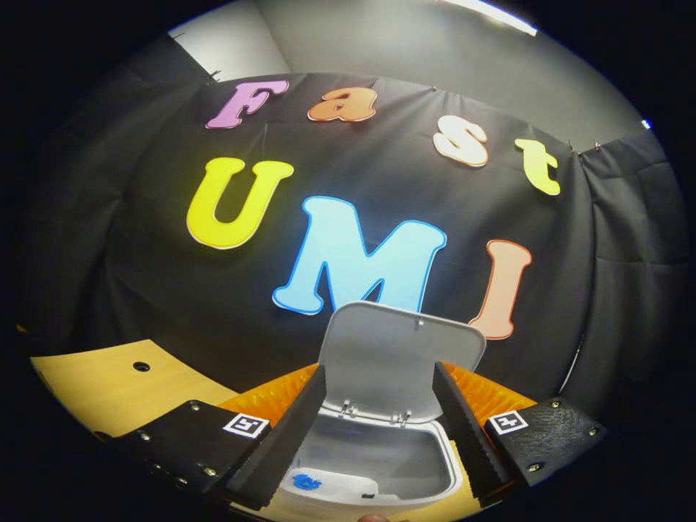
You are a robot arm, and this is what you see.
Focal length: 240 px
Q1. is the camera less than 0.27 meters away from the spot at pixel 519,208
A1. No

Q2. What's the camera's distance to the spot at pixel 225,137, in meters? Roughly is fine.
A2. 0.57 meters

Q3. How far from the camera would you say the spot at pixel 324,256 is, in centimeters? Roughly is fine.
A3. 51 centimeters

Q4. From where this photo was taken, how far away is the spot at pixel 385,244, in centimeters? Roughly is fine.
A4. 51 centimeters

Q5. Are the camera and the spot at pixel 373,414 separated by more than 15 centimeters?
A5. Yes

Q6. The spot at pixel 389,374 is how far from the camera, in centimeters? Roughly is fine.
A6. 25 centimeters

